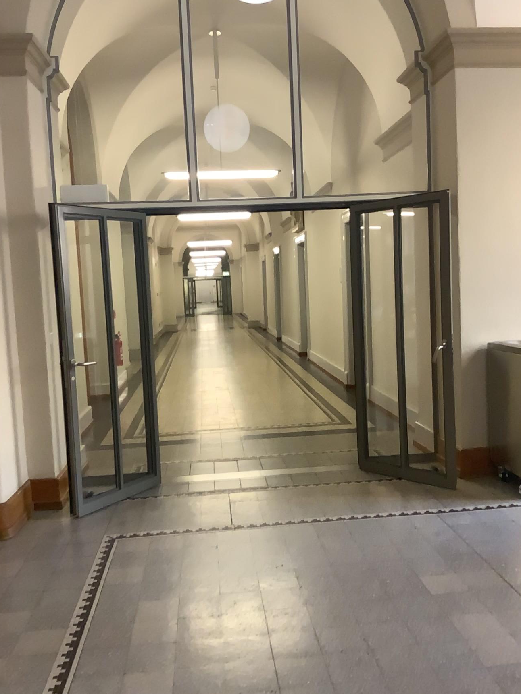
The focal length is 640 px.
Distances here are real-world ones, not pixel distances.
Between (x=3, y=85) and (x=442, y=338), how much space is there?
3.38 meters

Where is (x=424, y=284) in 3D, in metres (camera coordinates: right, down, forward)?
(1.17, -0.45, 4.62)

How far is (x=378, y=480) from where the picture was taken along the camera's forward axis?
4.77 m

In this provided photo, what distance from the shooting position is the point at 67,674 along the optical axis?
259 centimetres

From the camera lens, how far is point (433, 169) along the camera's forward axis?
4.85m

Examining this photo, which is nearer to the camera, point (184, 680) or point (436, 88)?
point (184, 680)

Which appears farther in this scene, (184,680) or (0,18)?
(0,18)

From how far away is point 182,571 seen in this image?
11.3ft

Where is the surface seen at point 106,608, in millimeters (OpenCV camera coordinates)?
(-732, 1241, 3098)

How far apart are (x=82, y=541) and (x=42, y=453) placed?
964mm

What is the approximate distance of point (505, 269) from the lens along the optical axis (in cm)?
479

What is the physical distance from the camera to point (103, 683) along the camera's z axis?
2515mm

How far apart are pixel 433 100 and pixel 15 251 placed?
3225mm

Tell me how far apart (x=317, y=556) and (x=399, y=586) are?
54 centimetres

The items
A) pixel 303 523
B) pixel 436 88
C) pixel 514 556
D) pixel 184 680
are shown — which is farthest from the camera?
pixel 436 88

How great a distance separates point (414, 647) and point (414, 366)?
241 centimetres

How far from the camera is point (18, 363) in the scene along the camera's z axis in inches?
172

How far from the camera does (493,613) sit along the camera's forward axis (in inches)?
114

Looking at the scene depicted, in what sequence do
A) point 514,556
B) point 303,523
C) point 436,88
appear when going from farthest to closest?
point 436,88 > point 303,523 > point 514,556

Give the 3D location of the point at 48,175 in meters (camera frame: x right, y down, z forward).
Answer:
(-1.51, -1.22, 4.56)

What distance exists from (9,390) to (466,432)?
10.6 ft

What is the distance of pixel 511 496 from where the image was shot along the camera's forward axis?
444 cm

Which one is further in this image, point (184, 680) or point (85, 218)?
point (85, 218)
